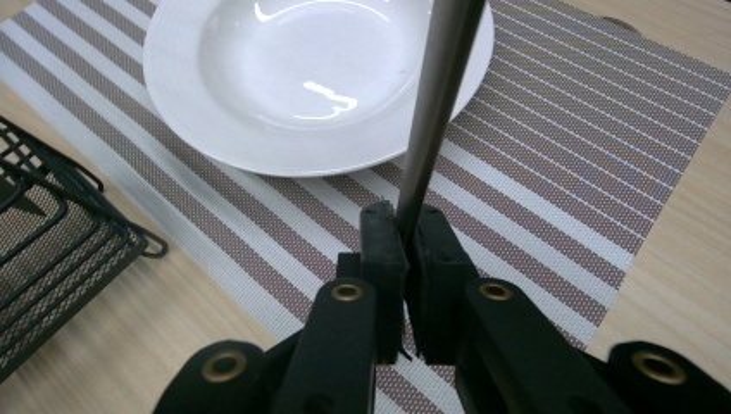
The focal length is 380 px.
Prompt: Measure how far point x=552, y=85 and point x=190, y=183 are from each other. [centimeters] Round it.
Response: approx. 24 cm

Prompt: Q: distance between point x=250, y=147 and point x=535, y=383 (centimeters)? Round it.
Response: approx. 18 cm

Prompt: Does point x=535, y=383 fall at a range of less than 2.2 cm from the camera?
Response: nope

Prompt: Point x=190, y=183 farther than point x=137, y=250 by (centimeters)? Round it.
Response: approx. 5 cm

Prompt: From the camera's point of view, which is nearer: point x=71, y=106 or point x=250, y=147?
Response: point x=250, y=147

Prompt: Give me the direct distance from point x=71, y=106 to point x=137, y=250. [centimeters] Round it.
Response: approx. 15 cm

